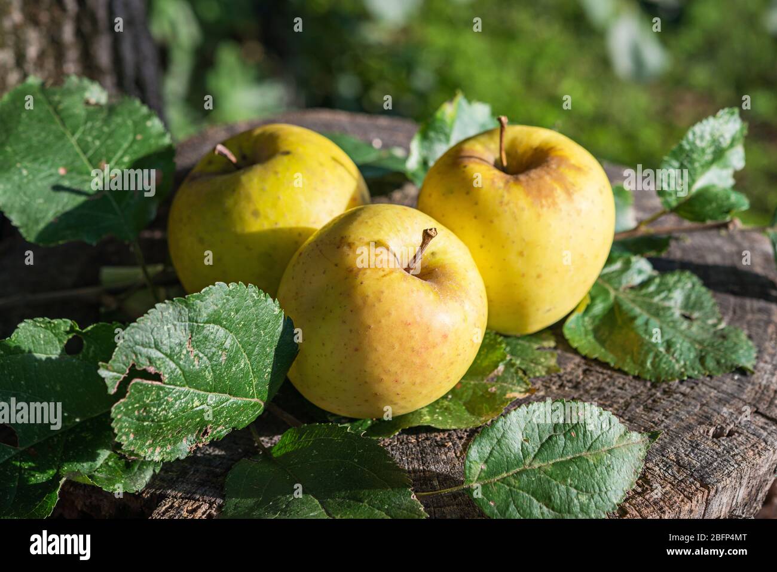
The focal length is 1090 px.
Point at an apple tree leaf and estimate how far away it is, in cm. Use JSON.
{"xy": [321, 479], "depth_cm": 35.4}
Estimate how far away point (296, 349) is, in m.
0.36
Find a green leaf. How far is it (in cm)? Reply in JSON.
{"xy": [476, 386], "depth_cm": 39.9}
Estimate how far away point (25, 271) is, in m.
0.49
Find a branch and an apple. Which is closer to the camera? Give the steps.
Branch: at (685, 228), depth ≈ 46.8 cm
Apple: at (525, 220), depth ≈ 38.6 cm
Depths: 38.6 < 46.8
Closer to the camera: apple
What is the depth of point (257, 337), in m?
0.36
